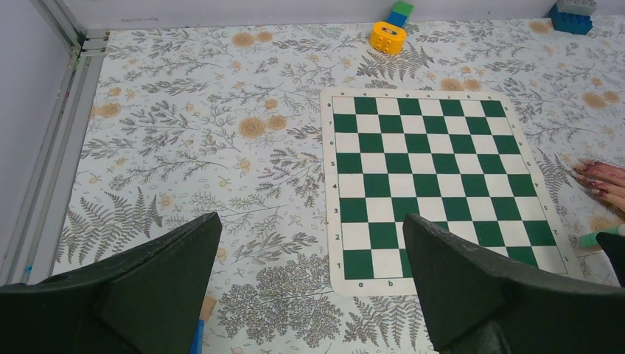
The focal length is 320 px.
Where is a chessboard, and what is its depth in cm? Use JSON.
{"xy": [428, 156], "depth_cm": 48.4}
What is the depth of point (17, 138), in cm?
45.2
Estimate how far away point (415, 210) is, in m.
0.440
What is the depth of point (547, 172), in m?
0.486
